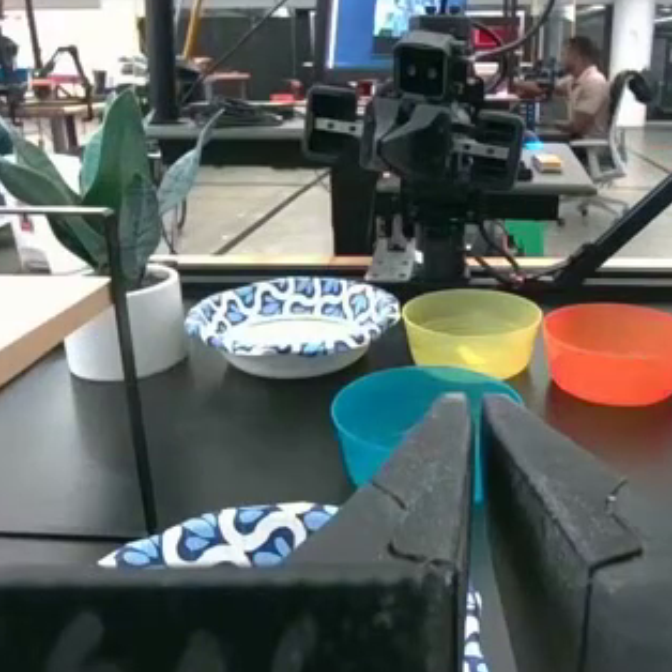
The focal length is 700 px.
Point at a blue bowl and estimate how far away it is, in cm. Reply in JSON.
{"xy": [379, 405], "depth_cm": 46.4}
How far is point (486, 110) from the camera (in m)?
0.615
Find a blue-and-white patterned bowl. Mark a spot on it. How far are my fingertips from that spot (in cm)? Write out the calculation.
Where the fingertips would meet: pixel (477, 423), depth ≈ 11.0 cm
Blue-and-white patterned bowl: pixel (289, 326), depth ≈ 64.4 cm
Ahead = object depth − fingertip depth = 64.4 − 11.0 = 53.4 cm
Right of the fingertips ≈ -12.4 cm
Down from the fingertips ≈ 0.3 cm
Straight-line distance = √(ahead² + right² + down²) = √(53.4² + (-12.4)² + 0.3²) = 54.8 cm
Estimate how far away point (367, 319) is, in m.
0.632
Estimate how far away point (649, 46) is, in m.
4.327
